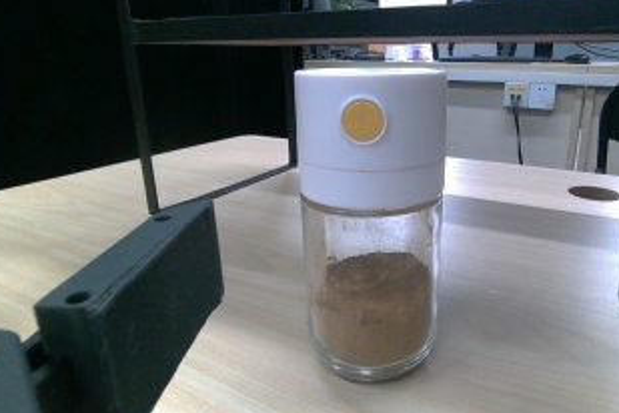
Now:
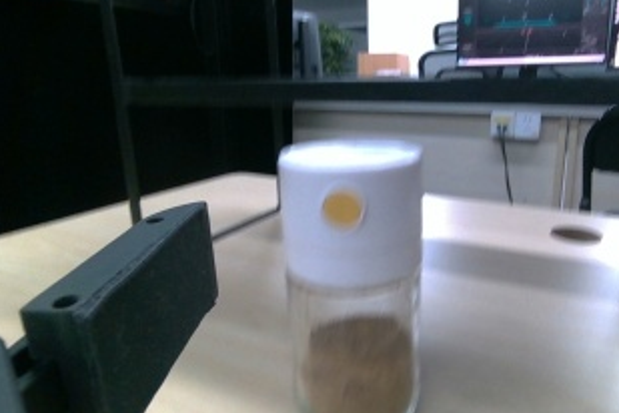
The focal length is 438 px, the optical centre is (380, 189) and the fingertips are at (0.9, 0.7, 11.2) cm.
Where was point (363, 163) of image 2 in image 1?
[385, 74]
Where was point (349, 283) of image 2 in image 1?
[367, 208]
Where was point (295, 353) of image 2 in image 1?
[310, 285]
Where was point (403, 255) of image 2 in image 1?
[425, 175]
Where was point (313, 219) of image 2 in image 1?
[331, 131]
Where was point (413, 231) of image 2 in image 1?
[436, 152]
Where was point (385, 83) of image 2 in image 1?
[404, 9]
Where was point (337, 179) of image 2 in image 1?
[357, 89]
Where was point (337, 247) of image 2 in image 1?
[356, 162]
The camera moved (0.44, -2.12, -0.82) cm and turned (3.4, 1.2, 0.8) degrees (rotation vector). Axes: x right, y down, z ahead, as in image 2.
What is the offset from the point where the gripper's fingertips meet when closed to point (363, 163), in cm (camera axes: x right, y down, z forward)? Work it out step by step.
Same point in image 1: (385, 74)
Lens distortion: small
Without the rotation = (385, 74) rotated by (-3.4, -1.2, -0.8) degrees = (374, 101)
Disparity in y = 101 - 163 = -62 px
Pixels from centre = 101 - 189 = -88 px
Depth = (focal length · move down - pixels from centre · move ahead) / disparity = (438 · (-2.12) - (-88) · (-0.82)) / (-62) = (-928.56 - 72.16) / (-62) = -1000.72 / (-62) = 16.1 cm
Right of the camera = (x - centre x) · depth / focal length = (363 - 380) · 16.1 / 438 = -0.6 cm
Down from the camera = (y - centre y) · depth / focal length = (163 - 189) · 16.1 / 438 = -1.0 cm
From the fingertips = (right, down, depth) - fingertips = (-0.6, -1.0, 16.1) - (0.9, 0.7, 11.2) = (-1.5, -1.7, 4.9) cm
Between the fingers? no
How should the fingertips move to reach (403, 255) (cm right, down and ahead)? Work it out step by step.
Same point in image 1: (425, 175)
Lens distortion: small
Without the rotation = (425, 175) rotated by (-3.4, -1.2, -0.8) degrees = (416, 200)
Disparity in y = 200 - 255 = -55 px
Pixels from centre = 200 - 189 = 11 px
Depth = (focal length · move down - pixels from centre · move ahead) / disparity = (438 · (-2.12) - 11 · (-0.82)) / (-55) = (-928.56 - (-9.02)) / (-55) = -919.54 / (-55) = 16.7 cm
Right of the camera = (x - centre x) · depth / focal length = (403 - 380) · 16.7 / 438 = 0.9 cm
Down from the camera = (y - centre y) · depth / focal length = (255 - 189) · 16.7 / 438 = 2.5 cm
From the fingertips = (right, down, depth) - fingertips = (0.9, 2.5, 16.7) - (0.9, 0.7, 11.2) = (0.0, 1.8, 5.5) cm
Between the fingers? no
